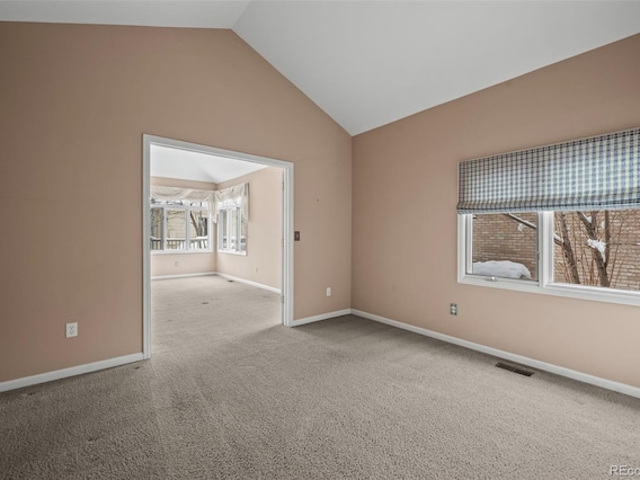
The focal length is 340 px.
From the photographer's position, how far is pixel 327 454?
1.82 m

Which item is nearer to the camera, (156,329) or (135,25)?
(135,25)

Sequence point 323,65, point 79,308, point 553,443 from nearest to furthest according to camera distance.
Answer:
point 553,443
point 79,308
point 323,65

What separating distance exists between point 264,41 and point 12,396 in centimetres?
385

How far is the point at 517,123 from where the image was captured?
9.99 feet

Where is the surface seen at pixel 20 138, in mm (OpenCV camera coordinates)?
(-2265, -773, 2564)

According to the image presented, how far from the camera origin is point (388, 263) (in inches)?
169

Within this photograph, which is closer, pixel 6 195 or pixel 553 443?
pixel 553 443

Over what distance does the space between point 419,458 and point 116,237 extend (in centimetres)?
286

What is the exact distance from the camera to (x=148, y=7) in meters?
2.77

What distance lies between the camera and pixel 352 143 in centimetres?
479

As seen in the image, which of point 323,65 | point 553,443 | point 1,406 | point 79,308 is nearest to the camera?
point 553,443

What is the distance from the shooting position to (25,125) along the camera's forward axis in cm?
258

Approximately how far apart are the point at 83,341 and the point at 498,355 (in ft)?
12.2

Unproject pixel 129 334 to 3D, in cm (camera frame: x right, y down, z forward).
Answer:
(-172, 85, 305)

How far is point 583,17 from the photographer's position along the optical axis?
2.40 meters

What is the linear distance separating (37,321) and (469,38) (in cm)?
420

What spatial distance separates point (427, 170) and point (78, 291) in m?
3.58

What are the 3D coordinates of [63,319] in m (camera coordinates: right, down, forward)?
(-2.08, 0.65, 2.75)

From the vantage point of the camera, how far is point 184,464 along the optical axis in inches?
68.6

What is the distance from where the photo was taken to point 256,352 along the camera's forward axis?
335 centimetres

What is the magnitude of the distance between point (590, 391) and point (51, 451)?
3577 millimetres

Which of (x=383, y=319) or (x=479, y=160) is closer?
(x=479, y=160)
